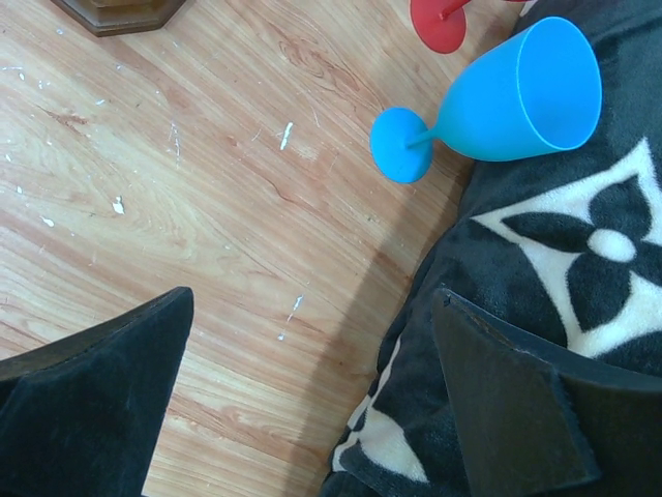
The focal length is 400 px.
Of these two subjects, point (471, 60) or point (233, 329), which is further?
point (471, 60)

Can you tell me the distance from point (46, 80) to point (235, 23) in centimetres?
14.5

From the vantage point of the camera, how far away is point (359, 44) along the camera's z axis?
1.237 feet

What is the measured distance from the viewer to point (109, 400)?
0.09 meters

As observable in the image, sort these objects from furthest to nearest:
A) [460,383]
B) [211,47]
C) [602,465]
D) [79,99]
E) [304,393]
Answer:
[304,393]
[211,47]
[79,99]
[460,383]
[602,465]

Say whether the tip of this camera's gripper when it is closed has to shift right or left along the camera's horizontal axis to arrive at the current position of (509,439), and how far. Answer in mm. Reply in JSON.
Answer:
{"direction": "right", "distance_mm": 46}

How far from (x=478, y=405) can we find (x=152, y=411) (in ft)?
0.30

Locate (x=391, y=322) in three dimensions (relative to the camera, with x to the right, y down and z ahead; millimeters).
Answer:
(61, 74, 389)

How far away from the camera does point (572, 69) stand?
0.27m

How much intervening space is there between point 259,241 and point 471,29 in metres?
0.34

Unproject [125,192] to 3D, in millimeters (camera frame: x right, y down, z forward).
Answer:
(-146, -39, 288)

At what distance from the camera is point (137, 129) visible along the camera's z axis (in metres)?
0.29

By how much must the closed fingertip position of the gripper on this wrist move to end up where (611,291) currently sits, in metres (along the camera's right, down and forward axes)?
(0.165, 0.006, 0.073)

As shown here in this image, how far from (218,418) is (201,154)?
20.7cm

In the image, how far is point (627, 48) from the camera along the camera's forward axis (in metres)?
0.29

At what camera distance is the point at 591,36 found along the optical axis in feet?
1.04

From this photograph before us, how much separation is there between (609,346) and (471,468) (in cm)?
15.1

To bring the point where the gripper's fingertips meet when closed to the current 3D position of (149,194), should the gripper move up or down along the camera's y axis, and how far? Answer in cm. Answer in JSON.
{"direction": "up", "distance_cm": 5.8}

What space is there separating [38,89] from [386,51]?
0.29 metres

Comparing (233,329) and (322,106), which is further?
(322,106)

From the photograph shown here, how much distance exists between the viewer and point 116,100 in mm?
286

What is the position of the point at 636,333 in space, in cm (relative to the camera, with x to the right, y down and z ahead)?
(16.3, 4.6, 21.0)

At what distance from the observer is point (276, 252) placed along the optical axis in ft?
1.11

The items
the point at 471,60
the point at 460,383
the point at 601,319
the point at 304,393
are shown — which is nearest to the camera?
the point at 460,383

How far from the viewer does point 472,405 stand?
10.9cm

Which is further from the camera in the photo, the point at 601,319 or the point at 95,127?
the point at 95,127

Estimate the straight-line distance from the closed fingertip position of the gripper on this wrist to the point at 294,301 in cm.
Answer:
19.9
